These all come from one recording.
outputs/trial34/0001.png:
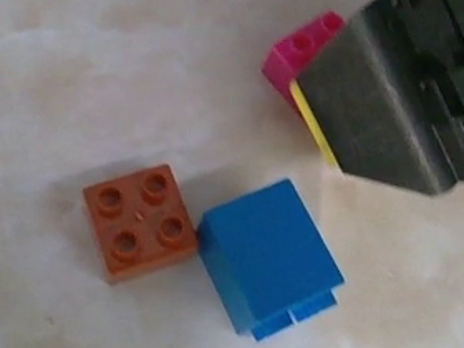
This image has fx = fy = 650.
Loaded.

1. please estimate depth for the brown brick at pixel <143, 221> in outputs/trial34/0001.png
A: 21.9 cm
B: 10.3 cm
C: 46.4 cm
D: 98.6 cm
A
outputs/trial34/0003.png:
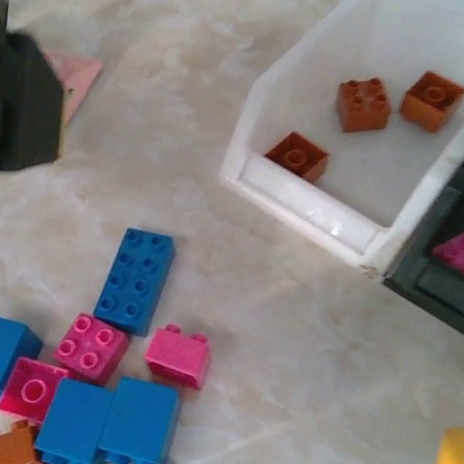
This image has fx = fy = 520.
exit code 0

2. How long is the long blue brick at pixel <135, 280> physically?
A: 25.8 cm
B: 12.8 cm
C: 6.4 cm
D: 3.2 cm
C
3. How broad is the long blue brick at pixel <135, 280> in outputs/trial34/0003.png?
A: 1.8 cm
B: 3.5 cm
B
